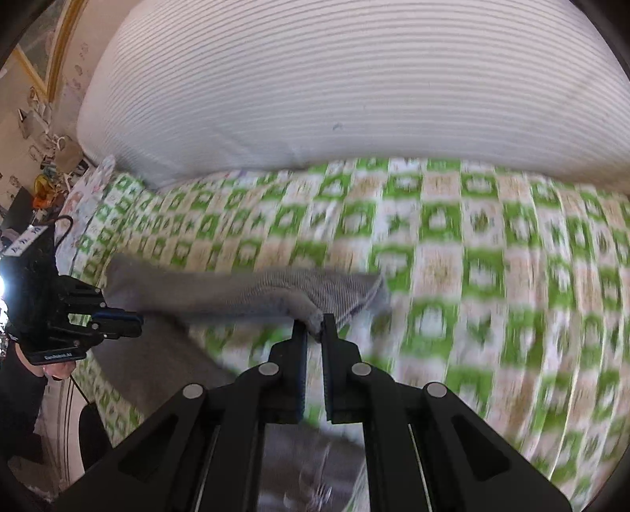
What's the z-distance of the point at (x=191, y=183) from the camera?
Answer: 415mm
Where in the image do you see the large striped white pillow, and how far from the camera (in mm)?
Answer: (x=334, y=86), 249mm
